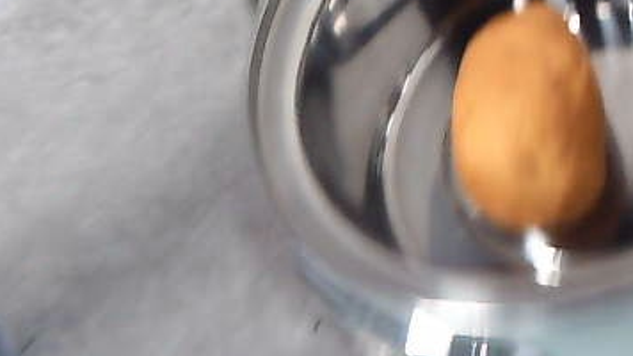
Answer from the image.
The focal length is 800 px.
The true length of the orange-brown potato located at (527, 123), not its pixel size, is 0.088 m.
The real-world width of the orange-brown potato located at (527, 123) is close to 0.057 m.
